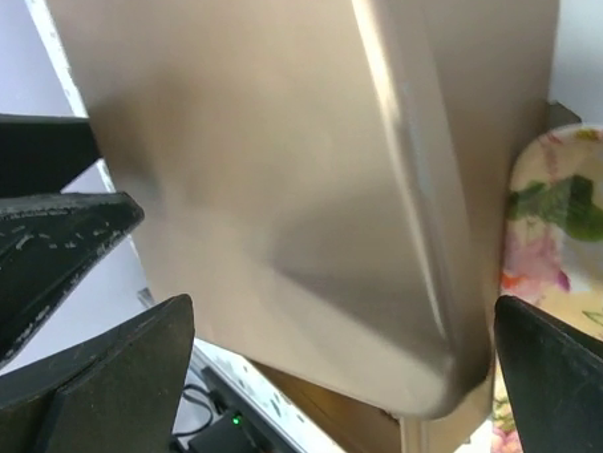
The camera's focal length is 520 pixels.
Q: Depth reading at the spot at <496, 104>?
A: about 12.2 cm
Q: How far back from the lens is the spot at <306, 253>?
A: about 13.7 cm
Q: How much extra depth does the spot at <64, 109> have over the spot at <187, 79>?
A: about 49.0 cm
Q: Is the spot at <509, 221> less than 21 cm out from the lens?
A: yes
Q: Distance between the spot at <64, 109> and the spot at <509, 221> please
A: about 61.3 cm
